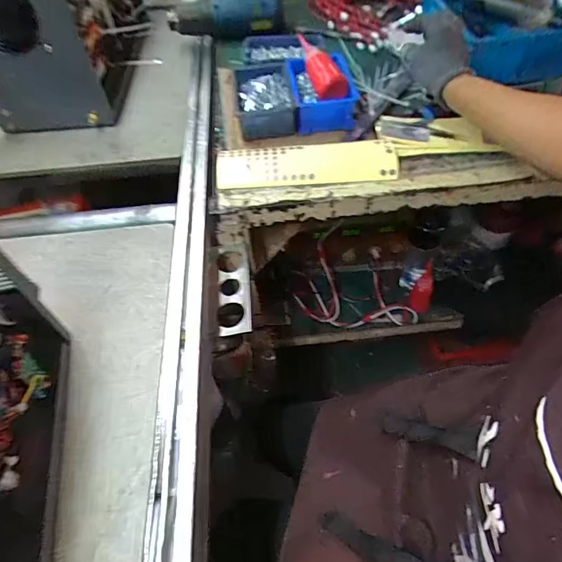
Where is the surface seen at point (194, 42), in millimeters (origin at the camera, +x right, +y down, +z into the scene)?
(-187, -514, 878)

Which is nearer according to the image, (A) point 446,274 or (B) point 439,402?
(B) point 439,402

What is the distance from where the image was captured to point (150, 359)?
18.02 inches

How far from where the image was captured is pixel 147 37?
0.827 meters

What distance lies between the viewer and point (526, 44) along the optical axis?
67.4 cm

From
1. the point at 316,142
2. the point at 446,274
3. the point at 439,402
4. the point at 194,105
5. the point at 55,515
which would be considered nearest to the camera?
the point at 55,515

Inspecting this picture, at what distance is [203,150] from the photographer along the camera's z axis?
2.219 feet

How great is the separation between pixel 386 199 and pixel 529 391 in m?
0.362

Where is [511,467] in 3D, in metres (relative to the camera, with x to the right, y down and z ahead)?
(0.141, 0.114, 0.249)

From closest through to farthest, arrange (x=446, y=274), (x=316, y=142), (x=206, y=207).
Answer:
(x=206, y=207)
(x=316, y=142)
(x=446, y=274)

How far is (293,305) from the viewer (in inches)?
37.20

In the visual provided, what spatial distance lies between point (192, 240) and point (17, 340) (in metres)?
0.240

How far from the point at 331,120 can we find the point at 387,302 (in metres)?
0.480

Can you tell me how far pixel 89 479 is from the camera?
0.387 meters

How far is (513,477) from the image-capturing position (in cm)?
24.3

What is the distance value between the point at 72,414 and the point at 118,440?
2.39 inches

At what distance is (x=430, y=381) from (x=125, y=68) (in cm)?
78.8

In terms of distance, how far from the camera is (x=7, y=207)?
0.782 metres

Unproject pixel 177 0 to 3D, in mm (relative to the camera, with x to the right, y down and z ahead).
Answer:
(-297, -806, 1169)

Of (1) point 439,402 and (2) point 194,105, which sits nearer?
(1) point 439,402

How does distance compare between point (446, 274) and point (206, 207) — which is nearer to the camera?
point (206, 207)

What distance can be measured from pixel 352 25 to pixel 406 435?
0.855 meters

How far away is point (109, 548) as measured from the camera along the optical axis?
0.354 metres
